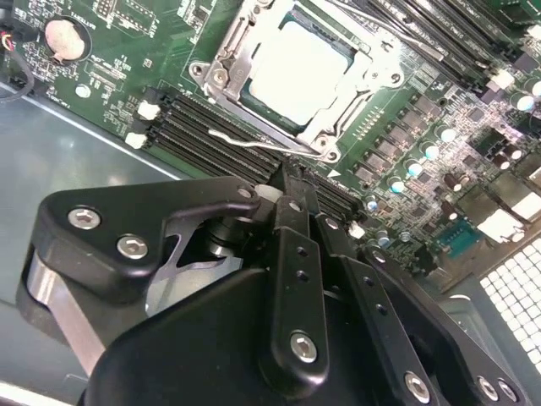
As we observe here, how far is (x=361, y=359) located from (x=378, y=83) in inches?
5.96

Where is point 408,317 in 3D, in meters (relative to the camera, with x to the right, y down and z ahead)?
(0.041, 0.034, 0.098)

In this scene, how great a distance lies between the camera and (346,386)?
0.066 m

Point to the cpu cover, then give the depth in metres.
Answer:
[231,73], 0.179 metres

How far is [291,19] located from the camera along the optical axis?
165mm

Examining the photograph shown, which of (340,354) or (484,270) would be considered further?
(484,270)

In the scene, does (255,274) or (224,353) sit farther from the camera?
(255,274)

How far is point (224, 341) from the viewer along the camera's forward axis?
64 mm

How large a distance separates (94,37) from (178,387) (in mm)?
189

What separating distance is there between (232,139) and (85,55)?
91 millimetres

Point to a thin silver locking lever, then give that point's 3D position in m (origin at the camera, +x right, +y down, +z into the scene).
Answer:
(245, 144), at (-0.014, -0.035, 0.204)

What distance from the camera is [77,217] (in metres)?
0.070

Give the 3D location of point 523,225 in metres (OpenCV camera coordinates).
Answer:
(0.151, 0.014, 0.196)

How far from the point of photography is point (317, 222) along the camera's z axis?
4.83 inches

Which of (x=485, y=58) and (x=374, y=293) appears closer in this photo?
(x=374, y=293)

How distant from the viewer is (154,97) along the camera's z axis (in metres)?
0.177

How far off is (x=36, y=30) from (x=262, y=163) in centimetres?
14.2

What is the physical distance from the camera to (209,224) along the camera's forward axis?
10.6 cm

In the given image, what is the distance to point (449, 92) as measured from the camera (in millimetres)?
186
